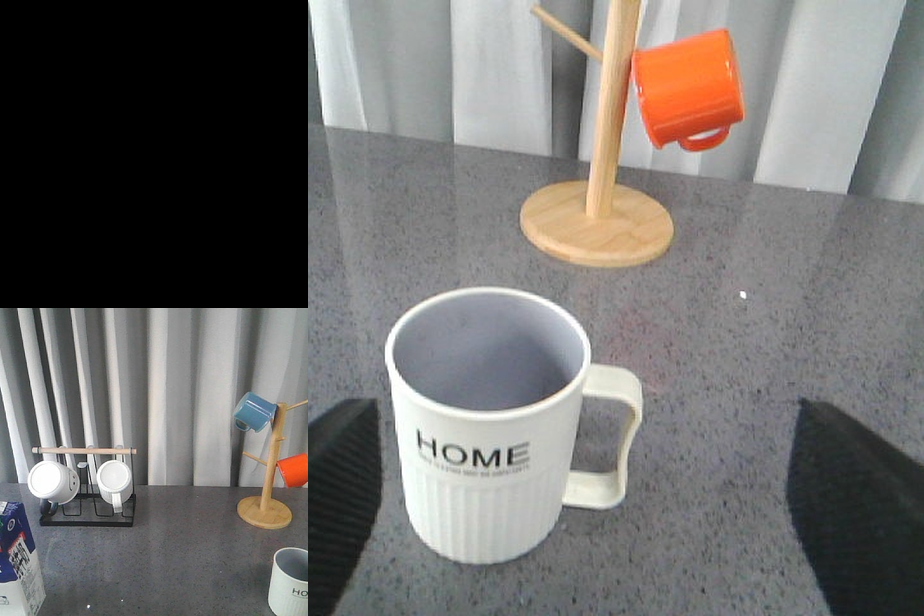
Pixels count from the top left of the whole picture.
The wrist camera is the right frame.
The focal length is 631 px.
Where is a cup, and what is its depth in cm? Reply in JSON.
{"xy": [494, 416], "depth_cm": 22.7}
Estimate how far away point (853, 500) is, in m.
0.09
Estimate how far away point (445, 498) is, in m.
0.26
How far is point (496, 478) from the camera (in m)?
0.25
